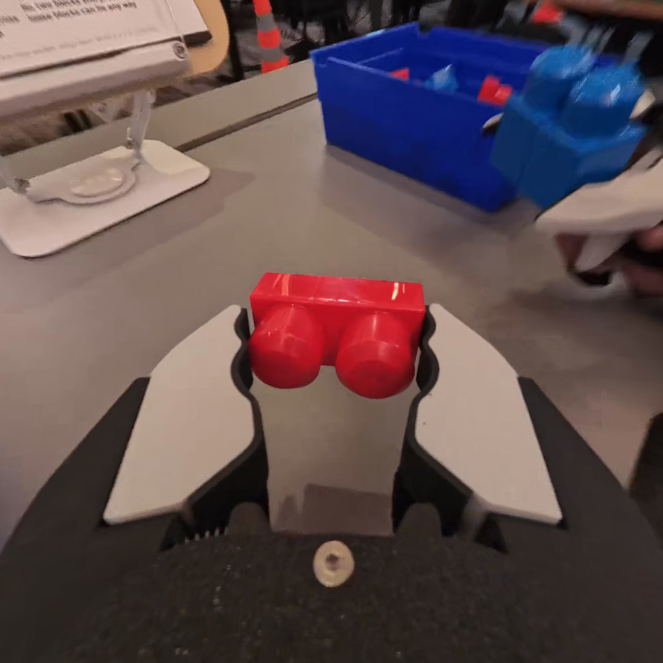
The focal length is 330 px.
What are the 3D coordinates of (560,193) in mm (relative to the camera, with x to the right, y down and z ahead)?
(116, -69, 166)

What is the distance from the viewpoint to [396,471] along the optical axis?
0.666ft

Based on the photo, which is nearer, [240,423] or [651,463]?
[240,423]

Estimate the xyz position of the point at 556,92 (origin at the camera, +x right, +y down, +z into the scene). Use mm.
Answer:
(110, -116, 160)

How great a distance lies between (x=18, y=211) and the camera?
38.3 cm

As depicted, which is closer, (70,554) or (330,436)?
(70,554)

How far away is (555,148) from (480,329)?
139 mm

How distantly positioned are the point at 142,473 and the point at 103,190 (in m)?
0.44

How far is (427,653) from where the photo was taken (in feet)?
0.13

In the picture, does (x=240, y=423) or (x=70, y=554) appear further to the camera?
(x=240, y=423)

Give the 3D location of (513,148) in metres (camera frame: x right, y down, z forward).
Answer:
(0.103, -0.103, 0.185)

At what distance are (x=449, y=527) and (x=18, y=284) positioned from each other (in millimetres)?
409

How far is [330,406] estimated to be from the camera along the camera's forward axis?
0.23m

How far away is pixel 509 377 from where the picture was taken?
0.288 feet

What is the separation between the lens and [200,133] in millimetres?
509

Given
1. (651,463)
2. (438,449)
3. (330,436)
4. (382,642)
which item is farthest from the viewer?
(651,463)

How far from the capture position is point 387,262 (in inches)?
12.58

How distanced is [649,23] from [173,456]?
1.87 meters

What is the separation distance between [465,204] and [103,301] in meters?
0.38

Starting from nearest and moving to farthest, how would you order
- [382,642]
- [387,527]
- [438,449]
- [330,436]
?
[382,642] < [438,449] < [387,527] < [330,436]

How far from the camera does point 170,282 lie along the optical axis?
31.2 centimetres

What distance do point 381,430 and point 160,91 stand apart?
3.41 metres

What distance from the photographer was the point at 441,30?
0.47m
